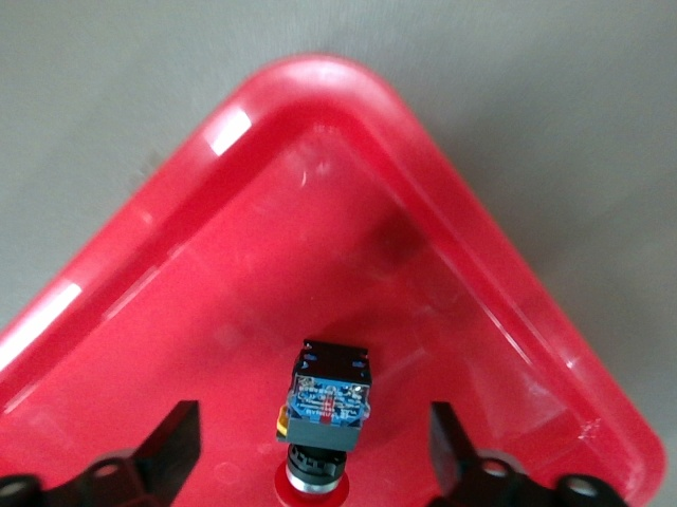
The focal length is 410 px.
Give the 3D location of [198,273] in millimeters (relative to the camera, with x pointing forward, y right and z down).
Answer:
(186, -65, 7)

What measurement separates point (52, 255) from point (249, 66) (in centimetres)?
12.5

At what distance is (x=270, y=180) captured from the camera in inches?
6.69

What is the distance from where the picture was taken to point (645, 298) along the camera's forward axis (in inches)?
7.38

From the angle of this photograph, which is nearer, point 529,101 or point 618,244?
point 529,101

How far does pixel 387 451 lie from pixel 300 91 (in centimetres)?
18.8

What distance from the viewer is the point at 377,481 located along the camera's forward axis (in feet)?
0.757

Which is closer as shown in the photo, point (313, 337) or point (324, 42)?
point (324, 42)

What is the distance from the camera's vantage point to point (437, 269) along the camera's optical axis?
0.183 metres

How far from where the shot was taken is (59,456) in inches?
9.01

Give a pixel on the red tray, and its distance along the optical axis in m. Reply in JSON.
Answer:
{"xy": [454, 243], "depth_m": 0.162}

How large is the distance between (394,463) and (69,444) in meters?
0.180

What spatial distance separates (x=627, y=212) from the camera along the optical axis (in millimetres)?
173

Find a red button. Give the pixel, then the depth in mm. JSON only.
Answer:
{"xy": [329, 407], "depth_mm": 176}

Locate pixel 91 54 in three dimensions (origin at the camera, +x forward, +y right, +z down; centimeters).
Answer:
(15.5, -9.6, -7.8)

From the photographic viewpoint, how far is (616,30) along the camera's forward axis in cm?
14.9

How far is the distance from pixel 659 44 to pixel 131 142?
20.7cm

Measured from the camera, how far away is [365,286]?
0.187m
